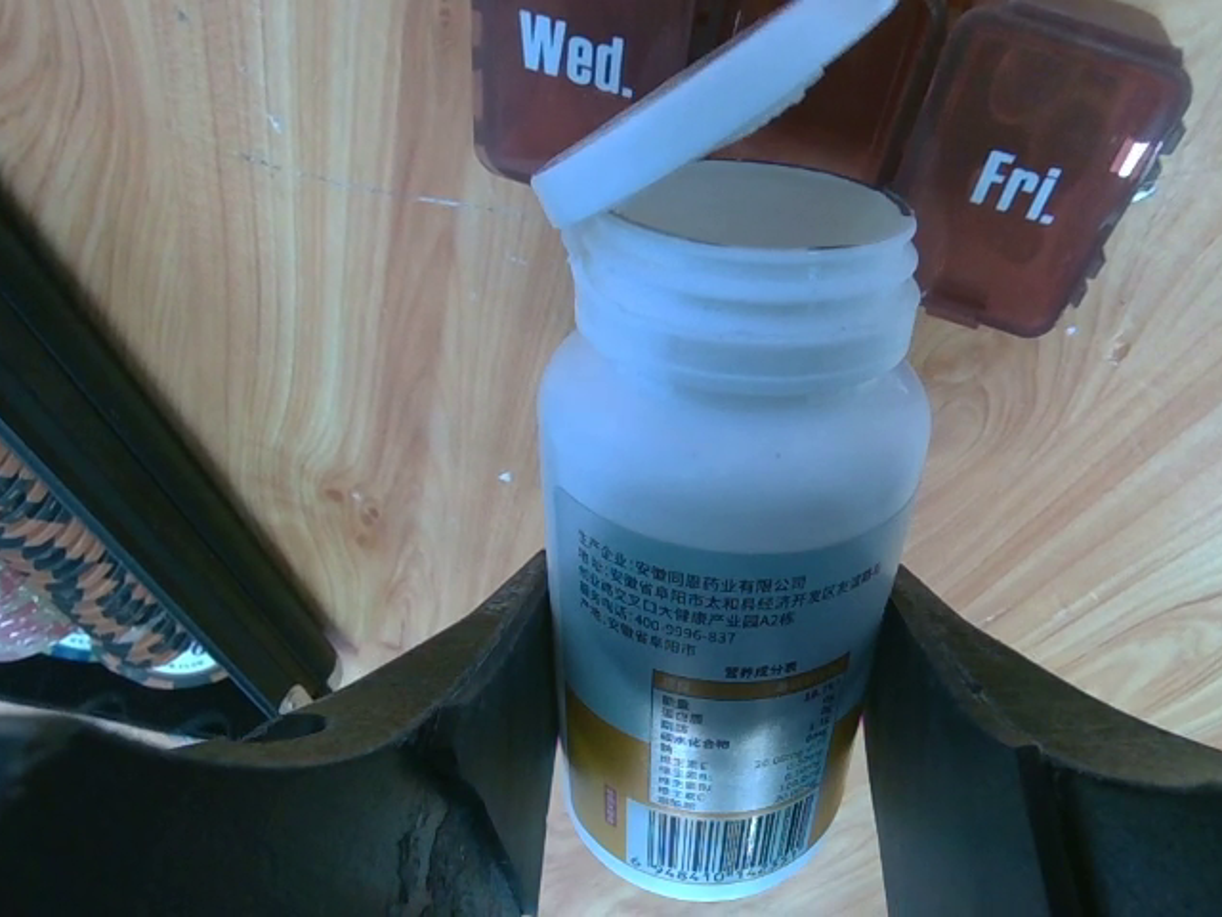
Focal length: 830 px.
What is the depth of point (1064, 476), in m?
0.161
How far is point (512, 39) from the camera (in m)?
0.103
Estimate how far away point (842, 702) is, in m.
0.111
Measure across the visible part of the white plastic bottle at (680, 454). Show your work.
True size ≈ 4.6 cm
Edges: (540, 460), (926, 444)
Size in the image = √((926 - 540)² + (460 - 444)²) = 386 px
